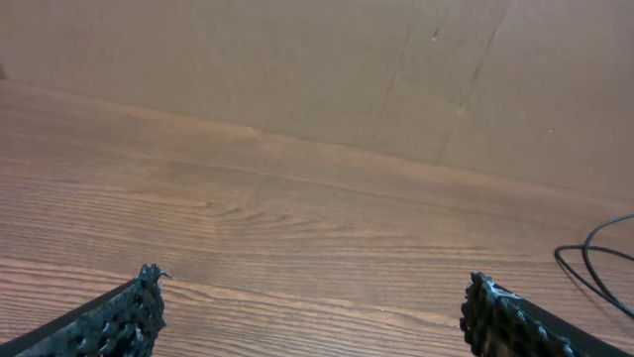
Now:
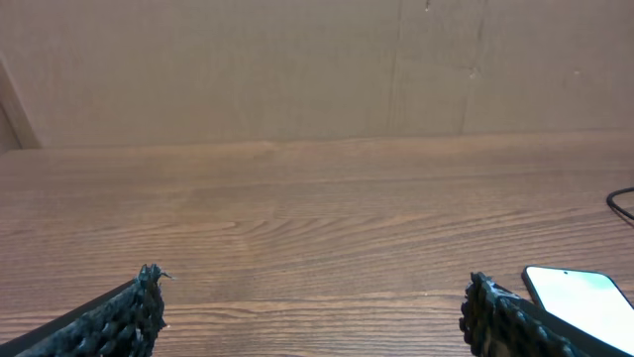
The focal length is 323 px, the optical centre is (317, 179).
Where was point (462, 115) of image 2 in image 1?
[443, 146]
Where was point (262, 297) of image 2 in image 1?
[222, 283]
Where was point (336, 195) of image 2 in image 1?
[312, 197]
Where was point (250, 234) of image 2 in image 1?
[220, 218]
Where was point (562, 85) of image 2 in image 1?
[536, 140]
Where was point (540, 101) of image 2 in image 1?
[514, 150]
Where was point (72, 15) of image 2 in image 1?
out of view
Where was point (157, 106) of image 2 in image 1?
[146, 66]
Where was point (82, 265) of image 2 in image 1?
[33, 214]
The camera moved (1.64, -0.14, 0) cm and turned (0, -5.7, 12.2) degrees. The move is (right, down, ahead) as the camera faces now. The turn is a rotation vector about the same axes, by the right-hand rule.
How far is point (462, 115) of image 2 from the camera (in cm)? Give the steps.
Match in image 1: (443, 146)
Lens distortion: small
Corrected for the turn = (443, 146) rotated by (0, 5.7, -12.2) degrees = (471, 114)
Shift in x = 471 - 462 = 9 px, too small to triangulate
Depth by eye: about 61.3 cm
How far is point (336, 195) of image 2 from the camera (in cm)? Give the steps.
Match in image 1: (312, 197)
Lens distortion: small
Corrected for the turn = (312, 197) rotated by (0, 5.7, -12.2) degrees = (348, 194)
Shift in x = 348 - 336 = 12 px
Pixels from centre = 348 - 317 = 31 px
Depth = (focal length * move right - pixels from centre * move ahead) / shift = (323 * 1.64 - 31 * 0) / 12 = (529.72 - 0) / 12 = 529.72 / 12 = 44.1 cm
